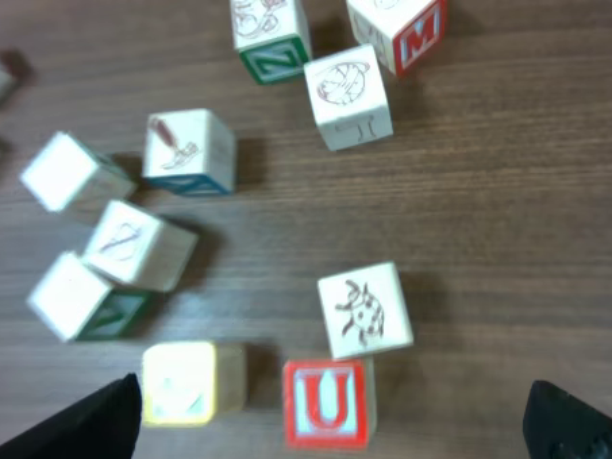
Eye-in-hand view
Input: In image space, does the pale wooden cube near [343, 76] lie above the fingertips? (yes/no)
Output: Yes.
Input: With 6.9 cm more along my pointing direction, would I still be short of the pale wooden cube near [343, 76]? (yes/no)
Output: Yes.
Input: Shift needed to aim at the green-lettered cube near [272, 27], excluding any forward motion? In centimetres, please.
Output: left by 2.8, then up by 7.7
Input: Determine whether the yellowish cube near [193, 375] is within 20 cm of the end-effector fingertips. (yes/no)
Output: Yes.
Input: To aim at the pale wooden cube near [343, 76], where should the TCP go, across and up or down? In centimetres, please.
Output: right by 0.4, then up by 5.8
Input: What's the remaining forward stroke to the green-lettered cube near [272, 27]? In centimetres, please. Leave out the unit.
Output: 14.5
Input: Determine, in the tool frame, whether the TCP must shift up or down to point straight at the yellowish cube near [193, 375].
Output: down
